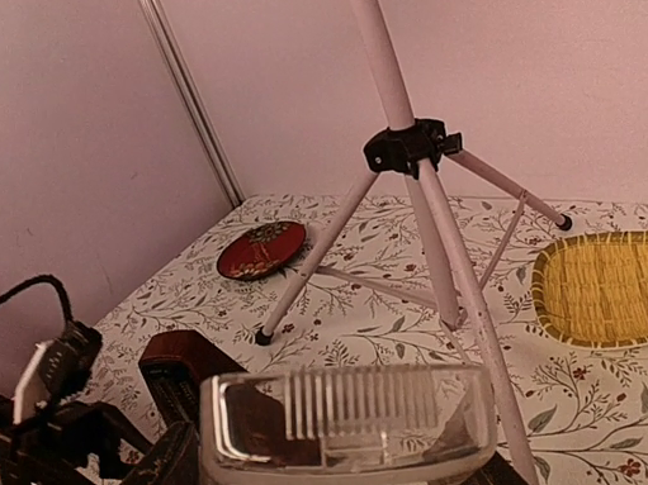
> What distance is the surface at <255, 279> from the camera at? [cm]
66.4 centimeters
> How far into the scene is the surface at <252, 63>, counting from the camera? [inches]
29.2 inches
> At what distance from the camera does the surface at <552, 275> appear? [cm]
41.9 centimeters
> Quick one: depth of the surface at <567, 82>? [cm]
45.7 centimeters
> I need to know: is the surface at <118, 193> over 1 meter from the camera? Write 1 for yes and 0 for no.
0
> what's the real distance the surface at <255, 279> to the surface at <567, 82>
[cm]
52.6 centimeters
